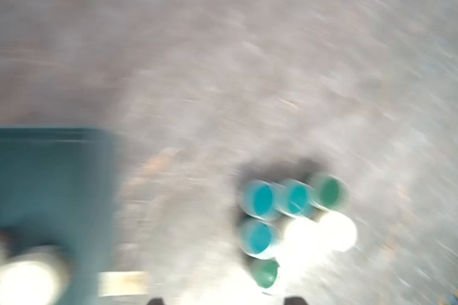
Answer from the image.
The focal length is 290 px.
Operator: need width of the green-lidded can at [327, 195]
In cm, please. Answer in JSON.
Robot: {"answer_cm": 3.5}
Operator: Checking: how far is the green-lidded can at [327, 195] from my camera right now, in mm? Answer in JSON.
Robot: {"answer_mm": 281}
